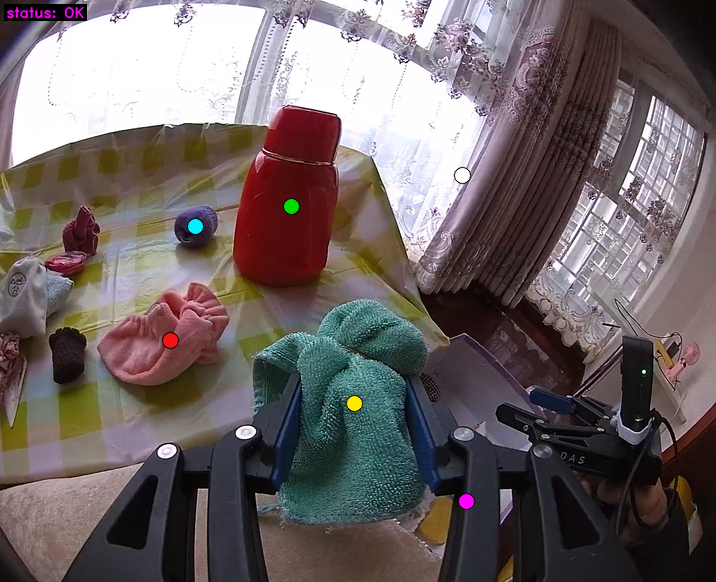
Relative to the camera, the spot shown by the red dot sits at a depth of 0.196 meters.
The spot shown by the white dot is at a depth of 1.123 meters.
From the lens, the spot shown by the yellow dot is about 0.093 meters away.
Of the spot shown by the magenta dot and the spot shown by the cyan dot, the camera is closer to the spot shown by the magenta dot.
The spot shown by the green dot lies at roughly 0.288 meters from the camera.
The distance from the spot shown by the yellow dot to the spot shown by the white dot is 1.330 meters.
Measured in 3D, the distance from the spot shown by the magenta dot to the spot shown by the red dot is 0.233 meters.
